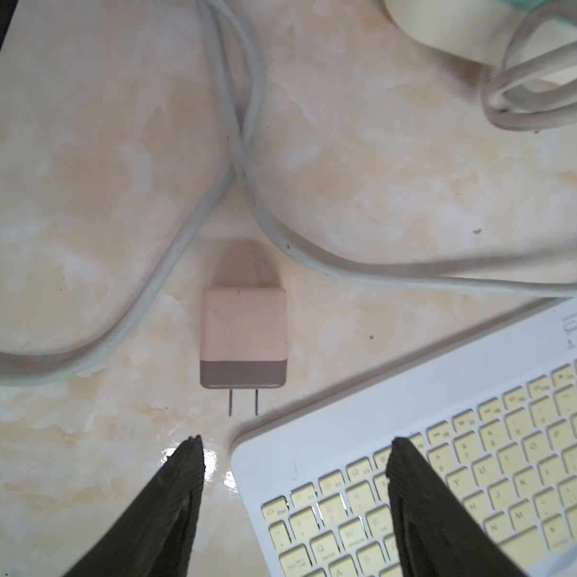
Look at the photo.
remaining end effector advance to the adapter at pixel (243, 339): 6 centimetres.
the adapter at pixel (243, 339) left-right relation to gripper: Left.
